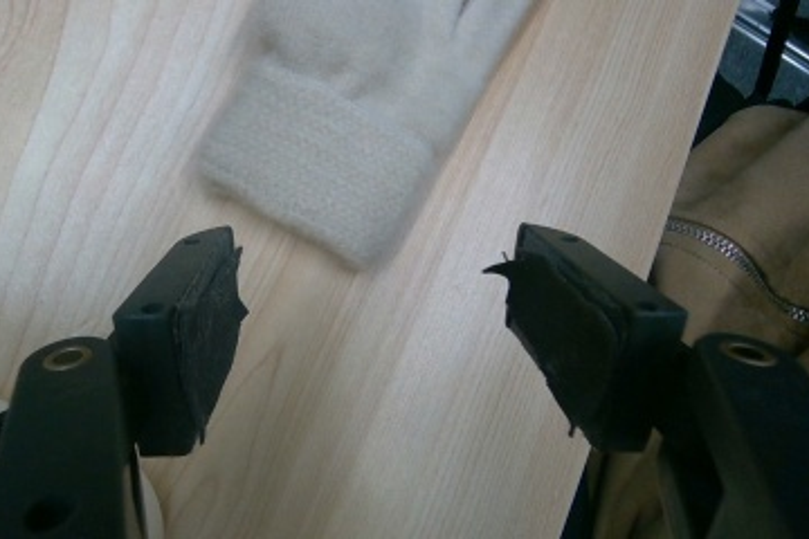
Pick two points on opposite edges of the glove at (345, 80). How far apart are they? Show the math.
True span ≈ 8.3 cm
Endpoints: (260, 34), (455, 140)
Span in pixels = √((455 - 260)² + (140 - 34)²) = 222 px
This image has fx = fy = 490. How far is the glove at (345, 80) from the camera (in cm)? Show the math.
Distance = focal length · true span / span in pixels = 490 · 8.3 / 222 = 18.3 cm
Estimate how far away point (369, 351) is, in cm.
18.1
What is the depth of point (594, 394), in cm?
7.9
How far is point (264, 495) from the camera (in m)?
0.169
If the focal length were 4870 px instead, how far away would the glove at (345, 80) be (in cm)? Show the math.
Distance = focal length · true span / span in pixels = 4870 · 8.3 / 222 = 182.1 cm
